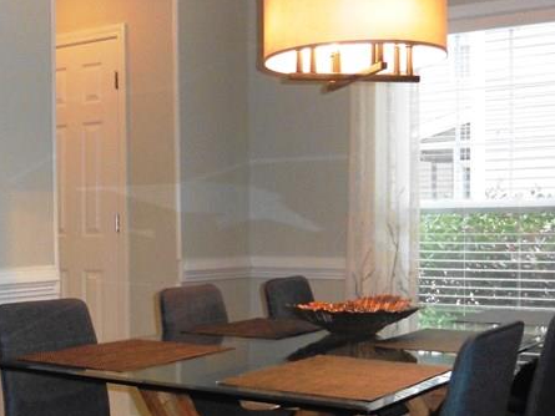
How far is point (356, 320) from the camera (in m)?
2.537
